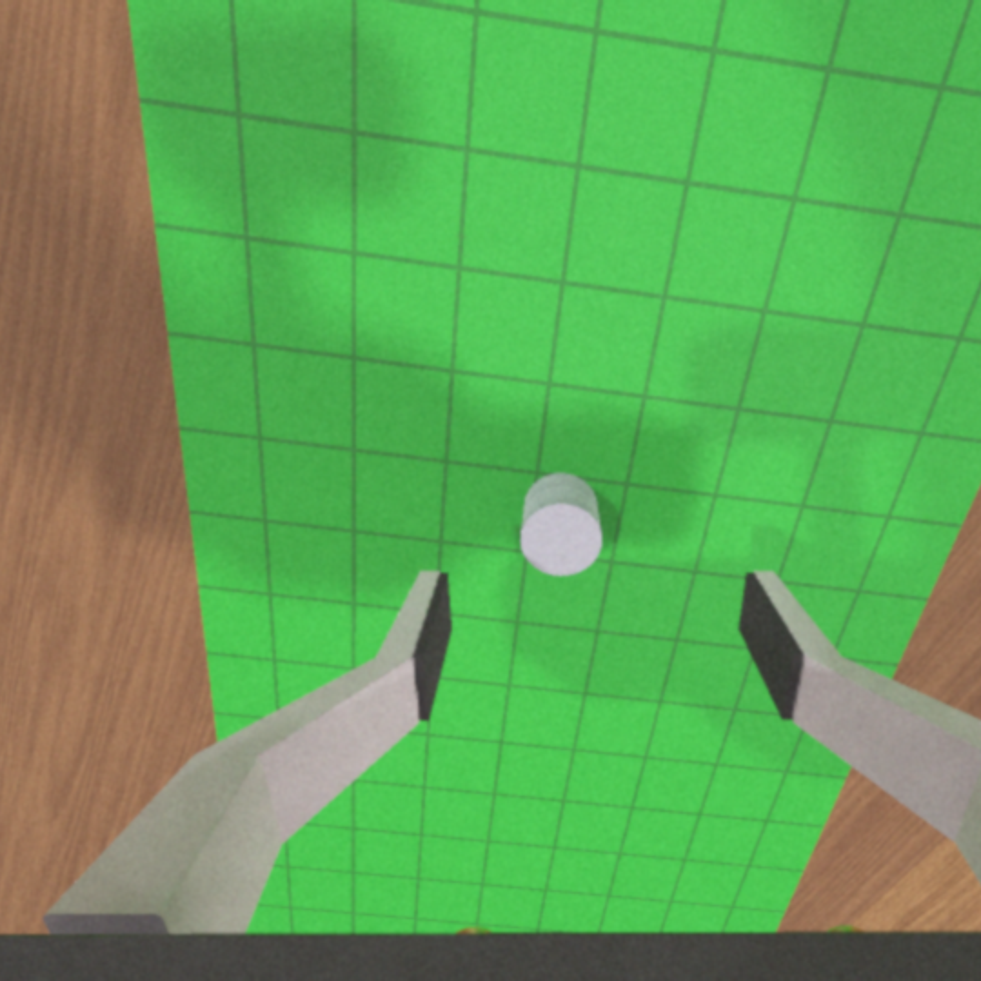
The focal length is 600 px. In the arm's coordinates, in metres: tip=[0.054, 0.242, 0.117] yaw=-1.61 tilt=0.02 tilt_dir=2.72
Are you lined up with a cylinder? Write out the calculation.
Cylinder: pixel (560, 525)
Where the gripper would land: (589, 539)
Offset right in the picture ≈ -0.007 m
Offset up in the picture ≈ 0.005 m
Picture right, in the arm's axes = (cos(yaw), sin(yaw)) = (cos(-1.61), sin(-1.61)) = (-0.039, -0.999)
Picture up, in the arm's axes = (-sin(yaw), cos(yaw)) = (0.999, -0.039)
Move = offset right · picture right + offset up · picture up = -0.007 · (-0.039, -0.999) + 0.005 · (0.999, -0.039) = (0.005, 0.007) m
Target = tip + move = (0.054, 0.242) + (0.005, 0.007) = (0.059, 0.249) m
Length of the move = √(0.005² + 0.007²) = 0.009 m
Lined up (within 0.02 m)? 0.009 < 0.02, so yes
